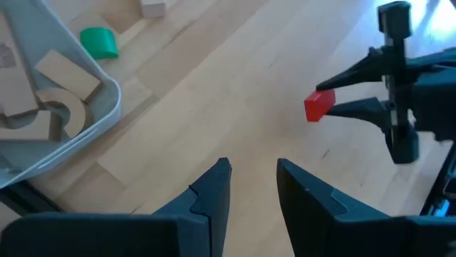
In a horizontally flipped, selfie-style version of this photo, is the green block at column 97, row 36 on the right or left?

Right

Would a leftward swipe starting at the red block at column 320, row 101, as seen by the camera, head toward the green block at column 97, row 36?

Yes

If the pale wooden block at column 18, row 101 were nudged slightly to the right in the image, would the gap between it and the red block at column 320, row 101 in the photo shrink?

Yes

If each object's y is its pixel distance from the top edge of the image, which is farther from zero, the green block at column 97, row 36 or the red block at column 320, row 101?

The red block

